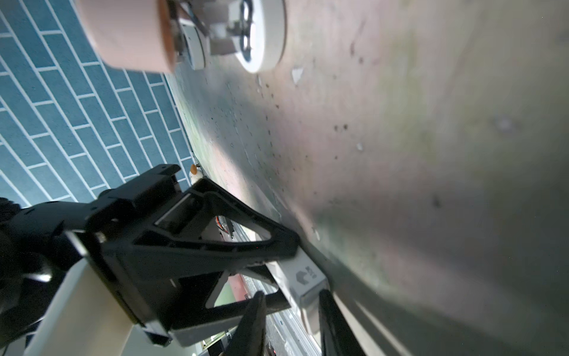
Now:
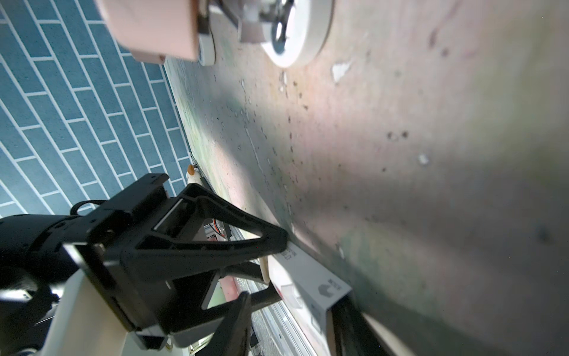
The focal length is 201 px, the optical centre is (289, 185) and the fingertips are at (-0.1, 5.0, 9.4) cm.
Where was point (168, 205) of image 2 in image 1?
[174, 199]
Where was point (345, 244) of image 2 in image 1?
[318, 226]
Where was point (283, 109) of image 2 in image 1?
[261, 108]
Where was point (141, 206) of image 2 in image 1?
[146, 198]
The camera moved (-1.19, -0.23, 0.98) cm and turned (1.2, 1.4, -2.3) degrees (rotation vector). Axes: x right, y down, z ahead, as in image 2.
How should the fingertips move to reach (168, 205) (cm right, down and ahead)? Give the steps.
In image 1: (174, 199)
Lens distortion: small
Corrected for the turn = (174, 199) rotated by (-1.2, -1.4, 2.3) degrees = (167, 199)
Parallax in y = 199 - 205 = -6 px, too small to triangulate
Depth by eye: about 12.0 cm
Right of the camera = (x - centre x) * depth / focal length = (168 - 289) * 12.0 / 201 = -7.2 cm
Down from the camera = (y - centre y) * depth / focal length = (205 - 185) * 12.0 / 201 = 1.2 cm
Offset = (right, down, depth) - fingertips = (-7.2, 1.2, 12.0) - (-0.1, 5.0, 9.4) = (-7.1, -3.8, 2.6) cm
Between the fingers? no
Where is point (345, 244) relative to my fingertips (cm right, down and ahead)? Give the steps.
In image 1: (318, 226)
Lens distortion: small
Corrected for the turn = (318, 226) rotated by (-1.2, -1.4, 2.3) degrees = (311, 231)
Parallax in x = 311 - 345 = -34 px
Pixels from centre = 311 - 289 = 22 px
Depth = (focal length * move right - pixels from centre * move ahead) / parallax = (201 * (-1.19) - 22 * 0.98) / (-34) = (-239.19 - 21.56) / (-34) = -260.75 / (-34) = 7.7 cm
Right of the camera: about 2.1 cm
Down from the camera: about 2.1 cm
Offset = (right, down, depth) - fingertips = (2.1, 2.1, 7.7) - (-0.1, 5.0, 9.4) = (2.2, -2.9, -1.7) cm
Between the fingers? no
